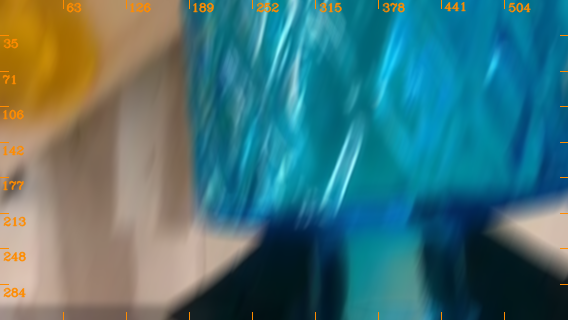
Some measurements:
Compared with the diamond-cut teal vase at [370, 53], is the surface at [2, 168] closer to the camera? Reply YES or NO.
NO.
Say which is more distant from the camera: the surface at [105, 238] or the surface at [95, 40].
The surface at [105, 238].
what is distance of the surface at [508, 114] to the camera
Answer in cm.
Approx. 6.7cm.
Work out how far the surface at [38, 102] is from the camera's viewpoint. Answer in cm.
Approx. 19.5cm.
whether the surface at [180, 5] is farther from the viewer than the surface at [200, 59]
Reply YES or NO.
YES.
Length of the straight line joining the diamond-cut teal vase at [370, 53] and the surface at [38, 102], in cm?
Approx. 17.0cm.
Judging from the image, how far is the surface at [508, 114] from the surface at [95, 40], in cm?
Approx. 19.9cm.
